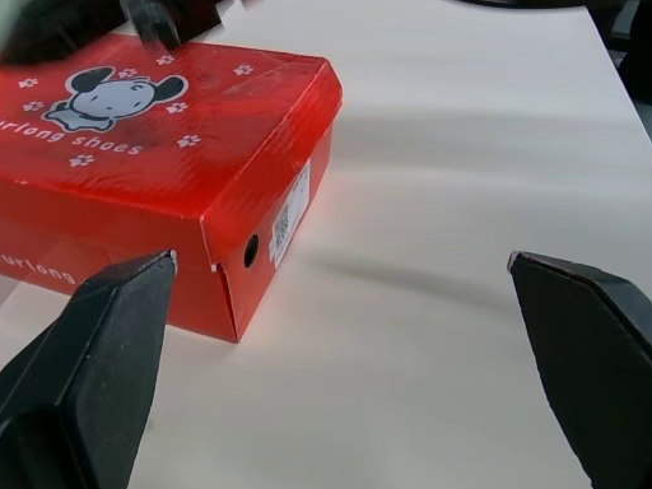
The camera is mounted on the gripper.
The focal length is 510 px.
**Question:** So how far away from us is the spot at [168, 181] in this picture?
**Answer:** 0.206m.

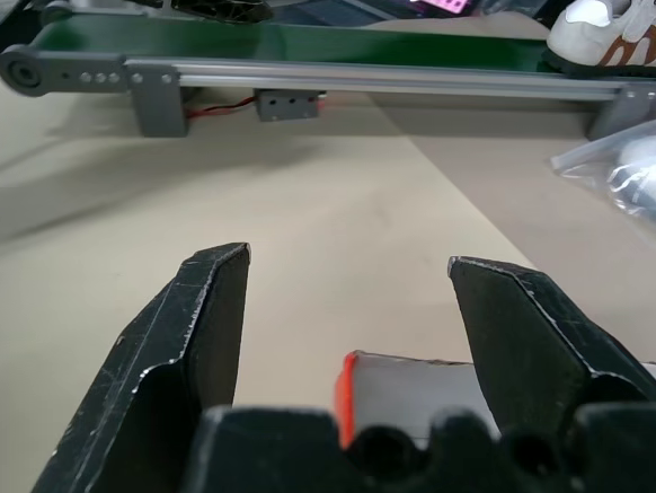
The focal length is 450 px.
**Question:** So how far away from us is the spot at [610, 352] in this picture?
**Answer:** 0.064m.

